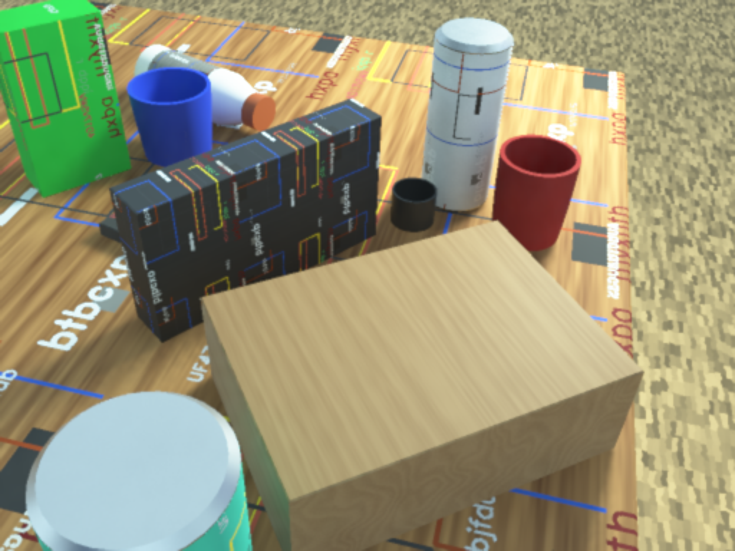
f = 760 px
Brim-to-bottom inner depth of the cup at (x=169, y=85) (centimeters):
5.7
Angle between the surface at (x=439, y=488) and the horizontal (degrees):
90
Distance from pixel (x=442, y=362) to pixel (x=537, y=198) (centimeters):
18.6
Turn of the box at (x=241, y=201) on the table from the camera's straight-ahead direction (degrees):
47
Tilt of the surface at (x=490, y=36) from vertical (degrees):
89
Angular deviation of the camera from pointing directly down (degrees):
50
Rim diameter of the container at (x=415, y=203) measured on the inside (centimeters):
3.0
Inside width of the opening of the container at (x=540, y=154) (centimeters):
4.9
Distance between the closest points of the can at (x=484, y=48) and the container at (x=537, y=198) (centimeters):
1.1
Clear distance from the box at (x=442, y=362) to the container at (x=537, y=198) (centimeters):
5.6
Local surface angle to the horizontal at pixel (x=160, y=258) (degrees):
90
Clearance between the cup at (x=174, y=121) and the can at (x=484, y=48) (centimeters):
17.4
